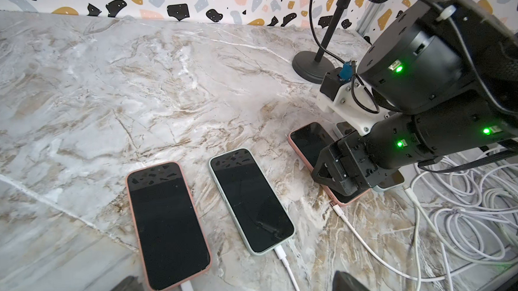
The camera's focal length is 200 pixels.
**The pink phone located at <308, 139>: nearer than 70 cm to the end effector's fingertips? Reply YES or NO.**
YES

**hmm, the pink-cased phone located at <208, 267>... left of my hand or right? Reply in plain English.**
To center on the pink-cased phone located at <208, 267>, the arm must translate left.

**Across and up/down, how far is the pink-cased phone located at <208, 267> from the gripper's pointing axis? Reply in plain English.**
To line the gripper up with the pink-cased phone located at <208, 267> in its own frame, it should move 3.3 cm to the left and 10.4 cm down.

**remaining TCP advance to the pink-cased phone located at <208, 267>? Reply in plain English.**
Depth-wise, along the approach, the pink-cased phone located at <208, 267> lies in front of the fingers by 9.3 cm.

